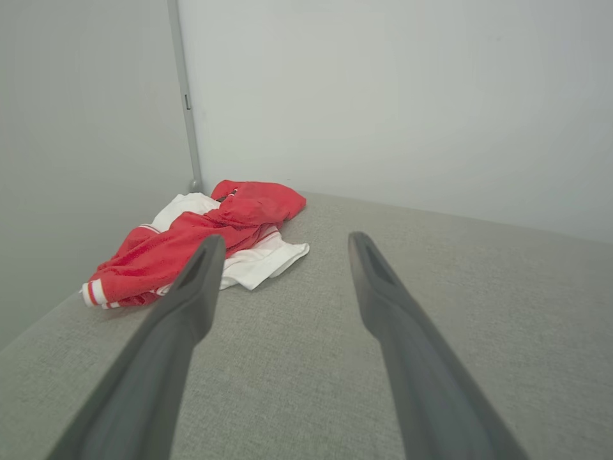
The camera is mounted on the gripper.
For my depth test, please say which of point [315, 388] and point [182, 299] is the farther object.
Answer:
Point [315, 388]
Q: distance between point [478, 266] and the garment at [175, 245]?
Answer:
About 32 cm
